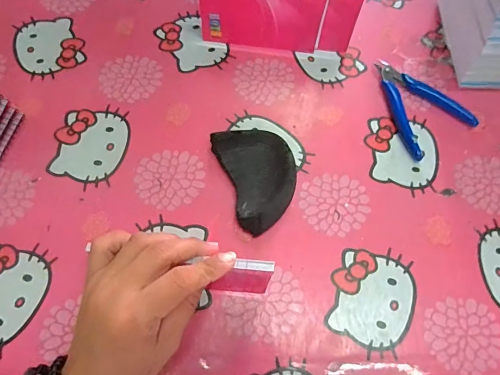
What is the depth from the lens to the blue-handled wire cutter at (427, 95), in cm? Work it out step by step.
Opposite edges: (378, 65), (479, 123)
Real span parallel to the image plane ≈ 12.6 cm
Span in the image = √((479 − 378)² + (123 − 65)²) = 116 px
Focal length ≈ 370 px
Depth = focal length × real span / span in the image = 370 × 12.6 / 116 = 40.2 cm
